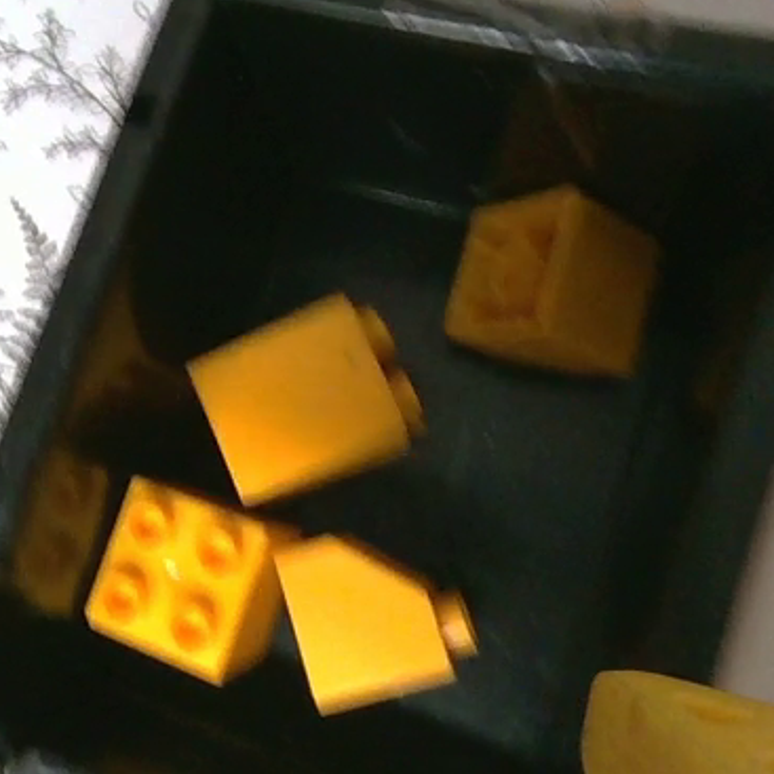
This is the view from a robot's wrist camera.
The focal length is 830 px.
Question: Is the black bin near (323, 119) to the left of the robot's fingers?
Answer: No.

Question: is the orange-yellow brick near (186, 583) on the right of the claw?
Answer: No.

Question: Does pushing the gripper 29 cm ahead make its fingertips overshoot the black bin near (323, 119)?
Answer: Yes.

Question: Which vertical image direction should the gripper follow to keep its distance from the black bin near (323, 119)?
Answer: Down.

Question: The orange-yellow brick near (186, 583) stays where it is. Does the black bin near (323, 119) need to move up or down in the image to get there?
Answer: Down.

